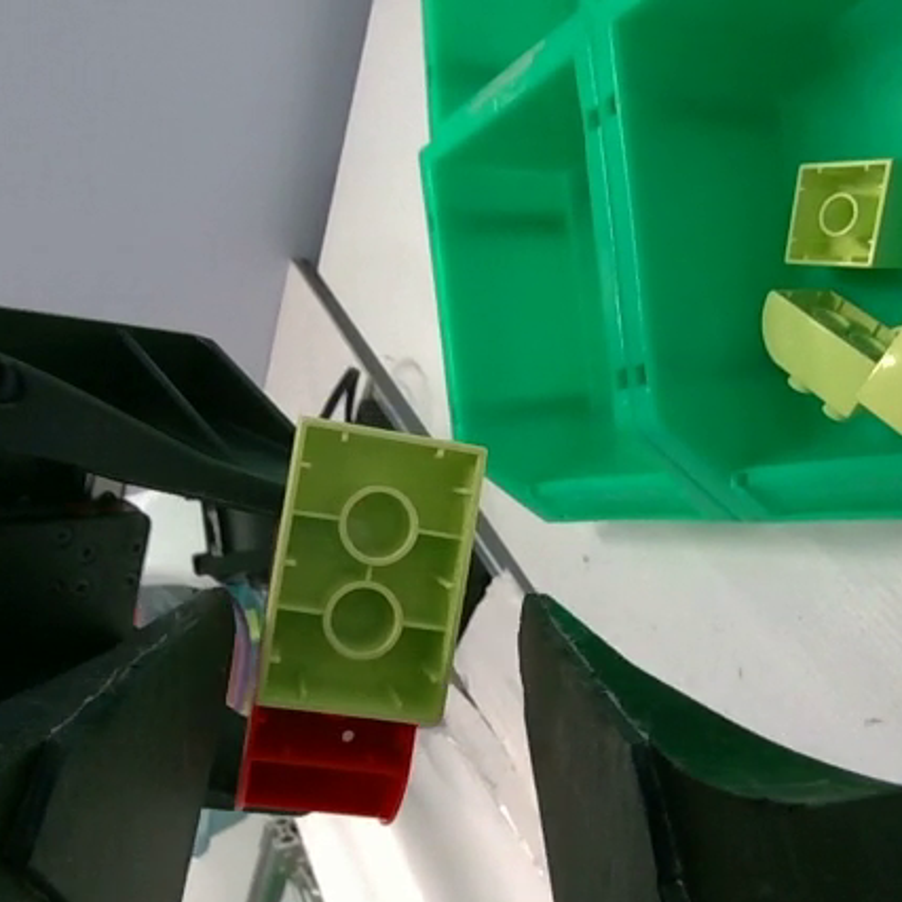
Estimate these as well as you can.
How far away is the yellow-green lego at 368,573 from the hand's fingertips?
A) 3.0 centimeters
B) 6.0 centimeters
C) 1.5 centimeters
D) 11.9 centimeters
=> C) 1.5 centimeters
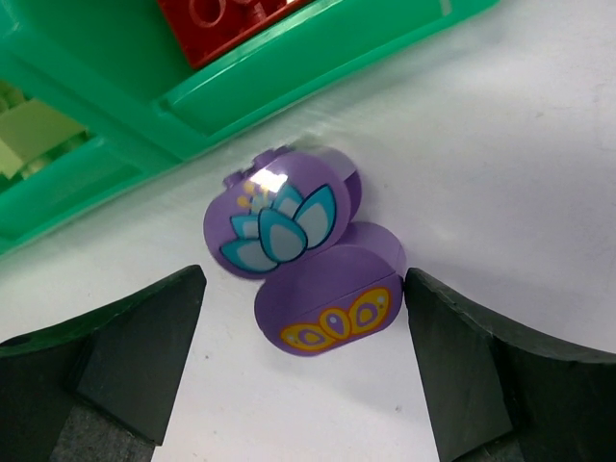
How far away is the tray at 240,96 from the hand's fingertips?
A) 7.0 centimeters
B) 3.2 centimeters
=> A) 7.0 centimeters
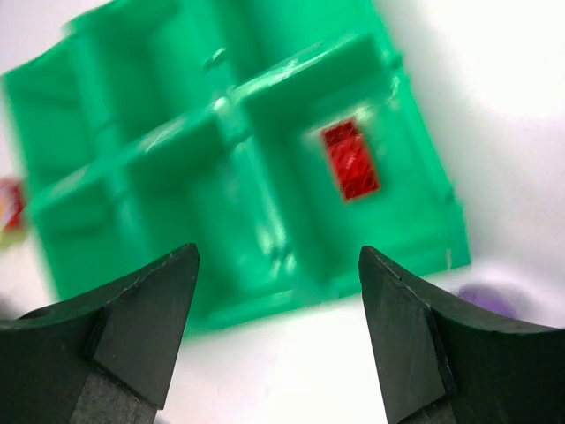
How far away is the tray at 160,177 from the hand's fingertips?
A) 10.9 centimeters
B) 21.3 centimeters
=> B) 21.3 centimeters
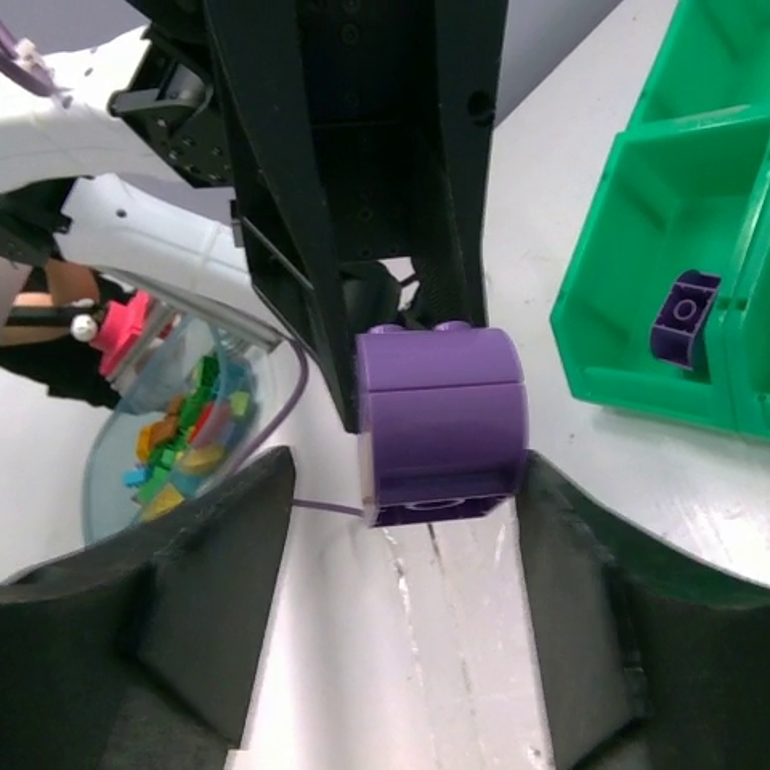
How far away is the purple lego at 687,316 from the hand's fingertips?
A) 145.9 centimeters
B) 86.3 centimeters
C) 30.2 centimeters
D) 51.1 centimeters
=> C) 30.2 centimeters
